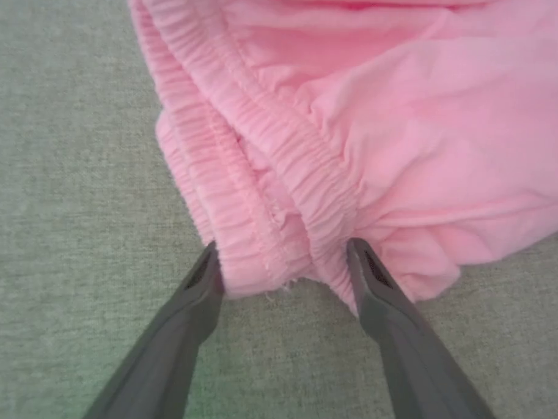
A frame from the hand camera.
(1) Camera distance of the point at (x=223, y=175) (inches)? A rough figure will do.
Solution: 4 inches.
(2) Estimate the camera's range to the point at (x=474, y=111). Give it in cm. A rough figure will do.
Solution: About 10 centimeters.
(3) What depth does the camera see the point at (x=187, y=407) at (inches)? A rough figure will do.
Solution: About 3 inches from the camera.
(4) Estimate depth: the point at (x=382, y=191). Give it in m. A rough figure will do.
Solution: Around 0.09 meters.
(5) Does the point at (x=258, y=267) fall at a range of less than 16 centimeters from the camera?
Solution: Yes.
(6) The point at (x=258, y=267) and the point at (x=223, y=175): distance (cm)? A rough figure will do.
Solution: My estimate is 3 centimeters.
